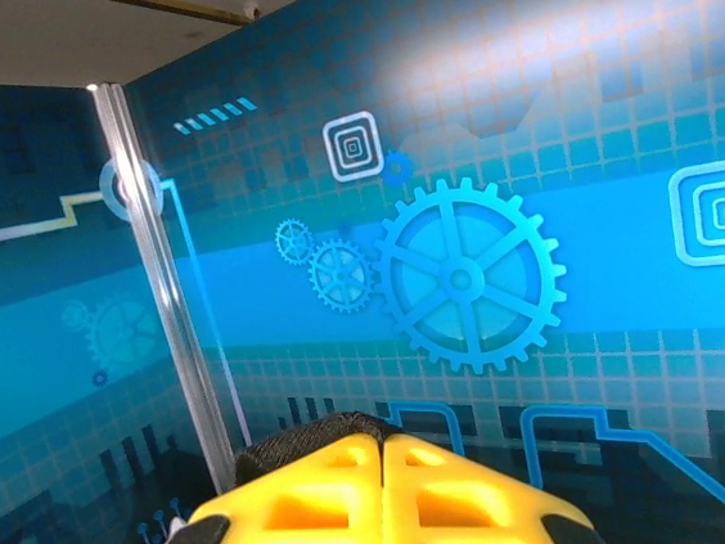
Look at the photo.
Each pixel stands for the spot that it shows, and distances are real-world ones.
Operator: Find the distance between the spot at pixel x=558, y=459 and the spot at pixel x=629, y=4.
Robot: 23.1 inches
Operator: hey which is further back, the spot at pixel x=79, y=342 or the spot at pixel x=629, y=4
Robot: the spot at pixel x=79, y=342
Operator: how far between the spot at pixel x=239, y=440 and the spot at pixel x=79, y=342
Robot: 14.7 inches
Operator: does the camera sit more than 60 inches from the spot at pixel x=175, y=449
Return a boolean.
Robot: false
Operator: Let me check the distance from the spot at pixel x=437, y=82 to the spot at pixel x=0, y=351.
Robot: 30.0 inches
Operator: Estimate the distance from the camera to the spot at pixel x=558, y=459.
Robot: 28.0 inches
